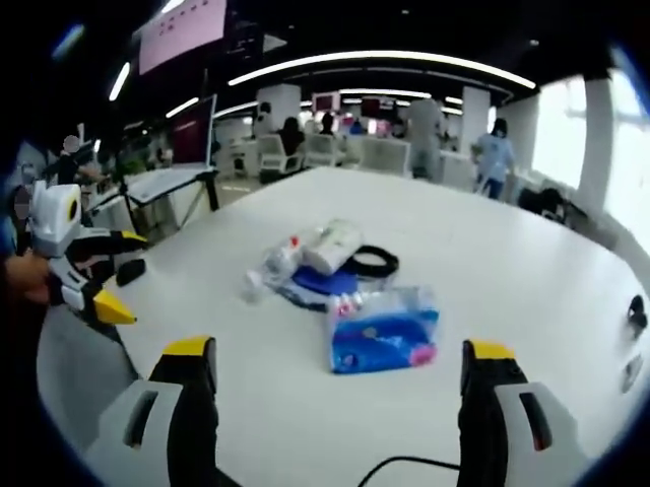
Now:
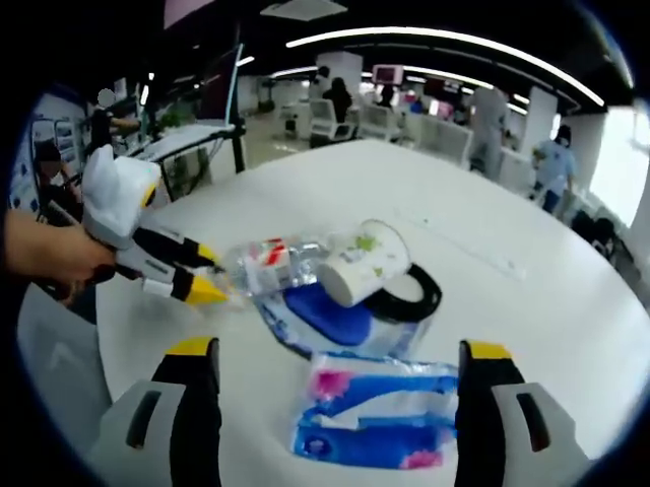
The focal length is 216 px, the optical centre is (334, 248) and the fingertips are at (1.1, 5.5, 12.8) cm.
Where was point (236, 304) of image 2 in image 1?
[260, 292]
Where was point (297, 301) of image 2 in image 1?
[301, 279]
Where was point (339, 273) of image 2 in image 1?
[316, 252]
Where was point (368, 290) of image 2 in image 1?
[339, 259]
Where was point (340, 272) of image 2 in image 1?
[316, 251]
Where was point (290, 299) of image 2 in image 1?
[297, 279]
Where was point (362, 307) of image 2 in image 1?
[346, 275]
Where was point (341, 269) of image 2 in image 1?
[317, 250]
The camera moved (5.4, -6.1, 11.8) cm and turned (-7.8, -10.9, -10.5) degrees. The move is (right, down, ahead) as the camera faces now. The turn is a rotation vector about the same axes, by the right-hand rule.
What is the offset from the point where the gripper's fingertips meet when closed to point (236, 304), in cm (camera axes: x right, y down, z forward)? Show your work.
Same point in image 1: (260, 292)
Lens distortion: small
Without the rotation = (260, 292) rotated by (7.8, 10.9, 10.5) degrees = (300, 251)
Parallax in x = 300 - 236 = 64 px
Pixels from centre = 300 - 334 = -34 px
Depth = (focal length * move right - pixels from centre * move ahead) / parallax = (216 * 5.4 - (-34) * 11.8) / 64 = (1166.4 - (-401.2)) / 64 = 1567.6 / 64 = 24.5 cm
Right of the camera ~ -12.4 cm
Down from the camera ~ 7.1 cm
Offset = (right, down, depth) - fingertips = (-12.4, 7.1, 24.5) - (1.1, 5.5, 12.8) = (-13.5, 1.6, 11.7) cm
Between the fingers? no
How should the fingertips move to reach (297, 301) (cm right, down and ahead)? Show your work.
Same point in image 1: (301, 279)
Lens distortion: small
Without the rotation = (301, 279) rotated by (7.8, 10.9, 10.5) degrees = (340, 247)
Parallax in y = 247 - 301 = -54 px
Pixels from centre = 247 - 248 = -1 px
Depth = (focal length * move down - pixels from centre * move ahead) / parallax = (216 * (-6.1) - (-1) * 11.8) / (-54) = (-1317.6 - (-11.8)) / (-54) = -1305.8 / (-54) = 24.2 cm
Right of the camera ~ -4.4 cm
Down from the camera ~ 6.3 cm
Offset = (right, down, depth) - fingertips = (-4.4, 6.3, 24.2) - (1.1, 5.5, 12.8) = (-5.5, 0.8, 11.4) cm
Between the fingers? no
